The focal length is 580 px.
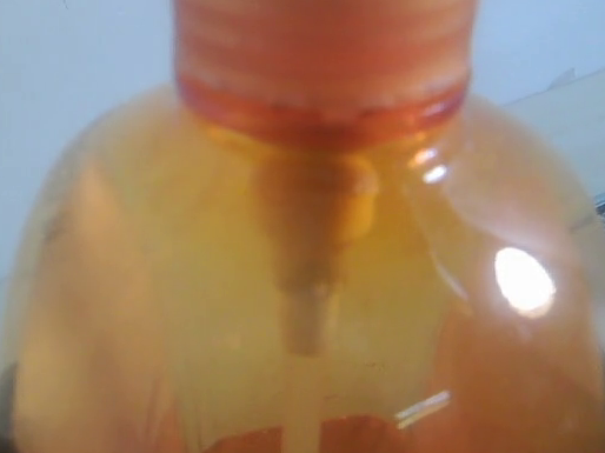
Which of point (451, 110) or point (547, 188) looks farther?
point (451, 110)

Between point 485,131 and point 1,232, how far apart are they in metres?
0.375

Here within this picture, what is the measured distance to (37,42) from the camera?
0.360 metres

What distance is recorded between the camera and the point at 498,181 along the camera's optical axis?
40.0 cm

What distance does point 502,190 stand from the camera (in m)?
0.393

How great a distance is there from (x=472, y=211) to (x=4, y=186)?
1.077 ft

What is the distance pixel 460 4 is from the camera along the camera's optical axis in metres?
0.404

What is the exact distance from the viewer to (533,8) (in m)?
0.408

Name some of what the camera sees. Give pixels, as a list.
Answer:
- bottle (305, 331)

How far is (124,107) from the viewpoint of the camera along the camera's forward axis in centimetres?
39.7

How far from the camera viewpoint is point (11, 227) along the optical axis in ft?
1.443

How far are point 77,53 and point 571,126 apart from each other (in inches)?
13.53

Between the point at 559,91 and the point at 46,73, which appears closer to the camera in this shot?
the point at 46,73

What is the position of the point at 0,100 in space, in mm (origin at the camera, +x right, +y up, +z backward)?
(-198, 83, -379)

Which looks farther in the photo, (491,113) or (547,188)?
(491,113)

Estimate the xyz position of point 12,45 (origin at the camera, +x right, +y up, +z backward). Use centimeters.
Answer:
(-18.1, 11.3, -35.9)

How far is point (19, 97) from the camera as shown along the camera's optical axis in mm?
379

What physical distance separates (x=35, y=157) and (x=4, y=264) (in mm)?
102
